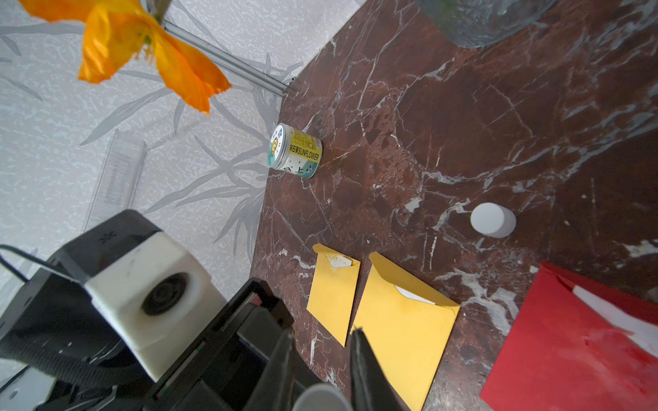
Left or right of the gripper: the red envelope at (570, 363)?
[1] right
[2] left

1

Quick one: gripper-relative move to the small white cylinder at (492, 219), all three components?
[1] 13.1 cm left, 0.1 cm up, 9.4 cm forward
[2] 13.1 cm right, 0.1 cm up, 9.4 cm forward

2

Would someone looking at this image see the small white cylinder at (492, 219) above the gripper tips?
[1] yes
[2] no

1

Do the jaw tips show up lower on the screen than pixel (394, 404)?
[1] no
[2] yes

1

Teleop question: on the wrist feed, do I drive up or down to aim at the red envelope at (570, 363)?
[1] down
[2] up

1

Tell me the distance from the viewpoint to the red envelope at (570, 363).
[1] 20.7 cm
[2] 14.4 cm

2

